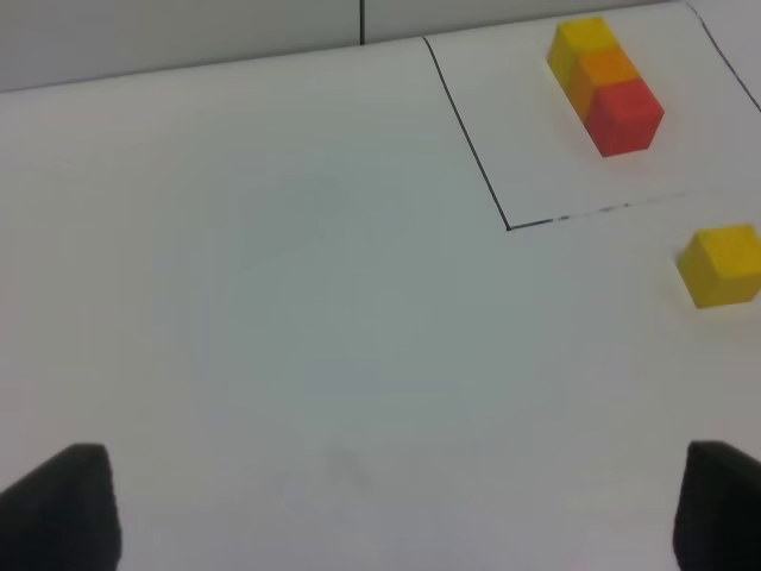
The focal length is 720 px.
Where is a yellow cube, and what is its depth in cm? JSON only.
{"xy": [719, 264], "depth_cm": 47.3}
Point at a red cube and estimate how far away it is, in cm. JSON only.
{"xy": [624, 115], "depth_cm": 55.3}
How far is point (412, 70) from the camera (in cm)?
63.7
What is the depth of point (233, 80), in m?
0.631
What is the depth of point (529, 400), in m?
0.457
